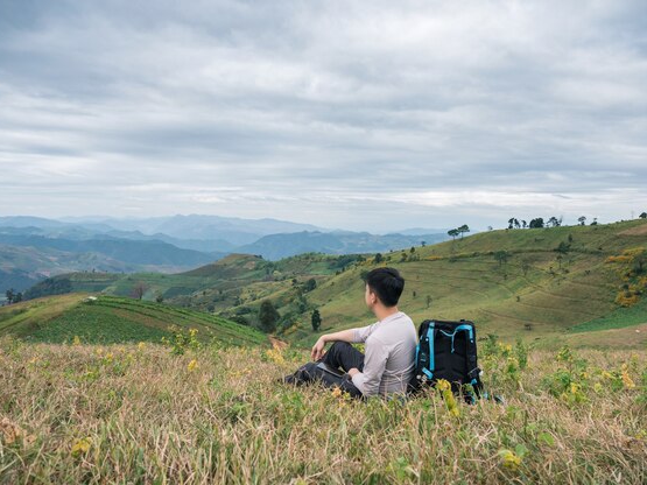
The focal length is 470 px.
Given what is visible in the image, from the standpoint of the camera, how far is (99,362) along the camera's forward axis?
8.54 metres

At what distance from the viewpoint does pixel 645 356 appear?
16443mm

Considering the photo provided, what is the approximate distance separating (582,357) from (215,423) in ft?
46.8

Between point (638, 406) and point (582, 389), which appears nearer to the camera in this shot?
point (638, 406)

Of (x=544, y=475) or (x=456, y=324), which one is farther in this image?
(x=456, y=324)

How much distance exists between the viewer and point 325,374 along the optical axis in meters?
7.13

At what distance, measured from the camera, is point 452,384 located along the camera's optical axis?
6.37 metres

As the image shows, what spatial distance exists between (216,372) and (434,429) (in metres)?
4.82

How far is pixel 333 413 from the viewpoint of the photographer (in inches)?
190

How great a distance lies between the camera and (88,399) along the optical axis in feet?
16.5

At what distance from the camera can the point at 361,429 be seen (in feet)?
13.6

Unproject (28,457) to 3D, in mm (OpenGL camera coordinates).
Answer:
(-1991, -1457, -3246)

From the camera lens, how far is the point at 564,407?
5.11 metres

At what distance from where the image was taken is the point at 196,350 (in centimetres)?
1177

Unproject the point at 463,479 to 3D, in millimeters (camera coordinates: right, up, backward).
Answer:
(917, -1555, -3038)

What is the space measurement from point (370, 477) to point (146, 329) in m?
56.1

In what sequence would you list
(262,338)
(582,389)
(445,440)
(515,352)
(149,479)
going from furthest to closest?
1. (262,338)
2. (515,352)
3. (582,389)
4. (445,440)
5. (149,479)

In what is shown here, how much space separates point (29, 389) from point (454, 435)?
4.70 m

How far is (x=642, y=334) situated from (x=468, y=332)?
53.5m

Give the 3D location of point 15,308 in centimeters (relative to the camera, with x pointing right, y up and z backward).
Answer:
(-4148, -894, -6490)

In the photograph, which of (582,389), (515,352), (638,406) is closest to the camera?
(638,406)

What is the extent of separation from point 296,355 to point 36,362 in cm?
646

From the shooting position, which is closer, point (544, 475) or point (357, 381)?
point (544, 475)
